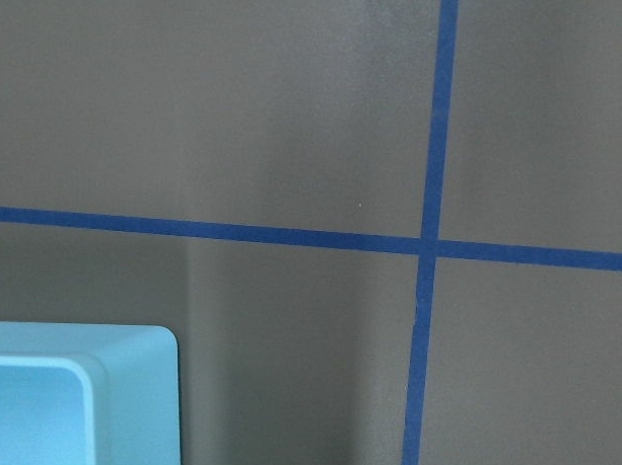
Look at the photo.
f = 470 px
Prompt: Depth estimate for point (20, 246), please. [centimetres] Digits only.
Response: 31.6

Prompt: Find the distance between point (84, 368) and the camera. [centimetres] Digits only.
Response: 20.1

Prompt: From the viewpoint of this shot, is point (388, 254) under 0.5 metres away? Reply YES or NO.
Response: YES.

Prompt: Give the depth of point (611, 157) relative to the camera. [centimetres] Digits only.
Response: 26.0

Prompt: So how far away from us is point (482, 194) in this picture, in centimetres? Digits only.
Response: 27.1

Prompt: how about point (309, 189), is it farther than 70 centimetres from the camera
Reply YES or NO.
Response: NO.

